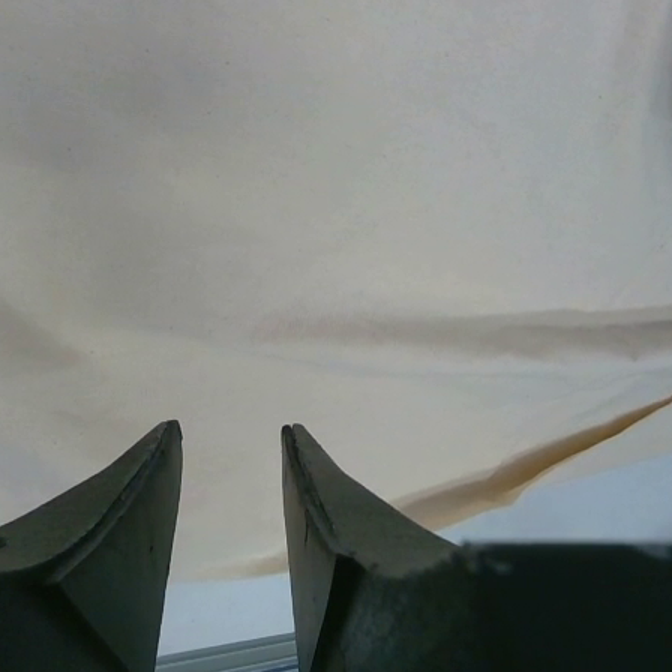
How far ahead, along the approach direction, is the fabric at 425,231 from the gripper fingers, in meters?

About 0.136 meters.

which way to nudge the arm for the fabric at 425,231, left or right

right

